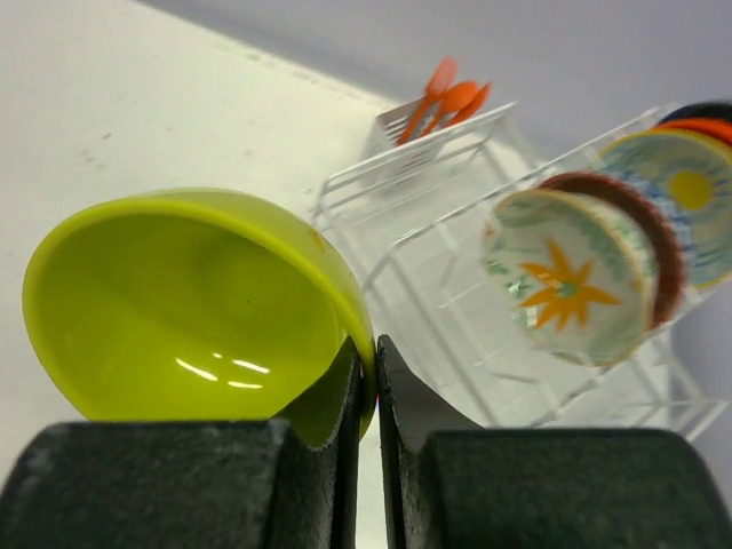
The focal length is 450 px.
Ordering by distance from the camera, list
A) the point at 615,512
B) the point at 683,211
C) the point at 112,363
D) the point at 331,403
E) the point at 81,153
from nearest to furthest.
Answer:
the point at 615,512 < the point at 331,403 < the point at 112,363 < the point at 683,211 < the point at 81,153

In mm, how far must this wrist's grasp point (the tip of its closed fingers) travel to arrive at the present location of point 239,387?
74

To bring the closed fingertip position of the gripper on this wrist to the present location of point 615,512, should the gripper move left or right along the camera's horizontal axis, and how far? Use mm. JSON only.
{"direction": "right", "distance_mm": 17}

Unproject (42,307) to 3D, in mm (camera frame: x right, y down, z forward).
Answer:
(-103, 8, 138)

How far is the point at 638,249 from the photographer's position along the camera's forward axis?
243 mm

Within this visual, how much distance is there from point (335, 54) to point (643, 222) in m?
0.516

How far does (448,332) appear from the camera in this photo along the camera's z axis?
0.554 m

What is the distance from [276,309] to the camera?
0.619ft

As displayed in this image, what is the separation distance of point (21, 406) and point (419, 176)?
1.662 ft

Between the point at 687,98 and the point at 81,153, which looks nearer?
the point at 81,153

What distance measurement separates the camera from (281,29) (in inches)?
23.98

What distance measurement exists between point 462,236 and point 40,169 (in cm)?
50.5

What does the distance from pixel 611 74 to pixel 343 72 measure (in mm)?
354

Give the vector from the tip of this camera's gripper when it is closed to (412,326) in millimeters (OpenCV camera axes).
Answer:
(46, 36, 396)

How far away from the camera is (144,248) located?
0.525 ft

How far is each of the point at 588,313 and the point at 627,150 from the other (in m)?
0.130

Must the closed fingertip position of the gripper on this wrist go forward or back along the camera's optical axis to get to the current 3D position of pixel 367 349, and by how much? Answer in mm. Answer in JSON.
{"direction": "back", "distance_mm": 22}

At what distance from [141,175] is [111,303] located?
16.60 inches

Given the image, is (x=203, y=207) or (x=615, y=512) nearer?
(x=615, y=512)

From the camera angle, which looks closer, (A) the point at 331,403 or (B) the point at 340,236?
(A) the point at 331,403

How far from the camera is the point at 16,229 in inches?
18.62

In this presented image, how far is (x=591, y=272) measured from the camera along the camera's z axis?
290 mm

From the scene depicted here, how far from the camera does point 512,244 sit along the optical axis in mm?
321

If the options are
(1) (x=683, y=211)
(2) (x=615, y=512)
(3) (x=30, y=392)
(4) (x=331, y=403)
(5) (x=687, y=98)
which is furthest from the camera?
(5) (x=687, y=98)

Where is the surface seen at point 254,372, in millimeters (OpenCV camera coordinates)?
(-52, 39, 193)

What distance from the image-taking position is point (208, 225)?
167mm

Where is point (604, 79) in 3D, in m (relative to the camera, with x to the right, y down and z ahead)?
(0.295, -0.260, 0.572)
